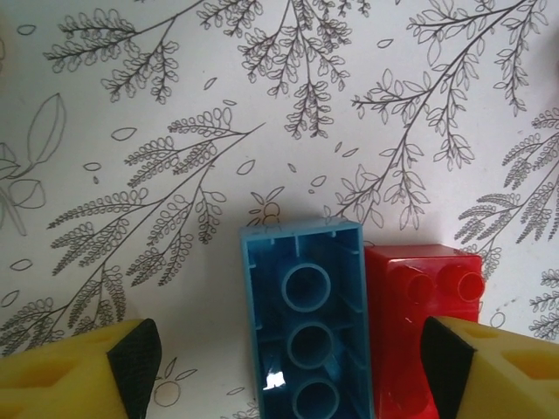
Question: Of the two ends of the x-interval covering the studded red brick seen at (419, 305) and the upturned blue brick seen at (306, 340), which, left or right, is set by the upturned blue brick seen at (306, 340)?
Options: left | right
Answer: left

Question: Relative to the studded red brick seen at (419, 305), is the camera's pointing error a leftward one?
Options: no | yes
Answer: yes

